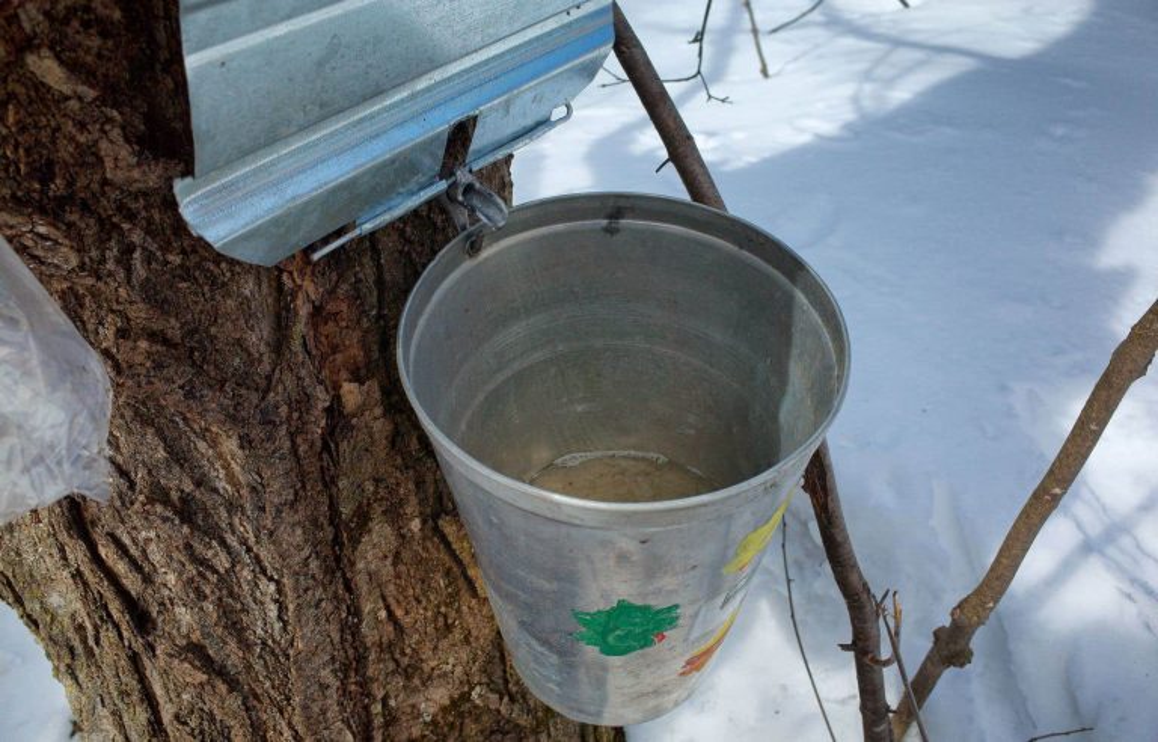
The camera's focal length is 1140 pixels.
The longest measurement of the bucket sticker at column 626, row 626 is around 2.8 in.
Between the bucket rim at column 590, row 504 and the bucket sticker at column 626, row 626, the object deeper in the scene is the bucket sticker.
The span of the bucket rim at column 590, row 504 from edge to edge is 9.6 in.
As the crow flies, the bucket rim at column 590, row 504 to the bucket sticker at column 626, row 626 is 5.9 in.
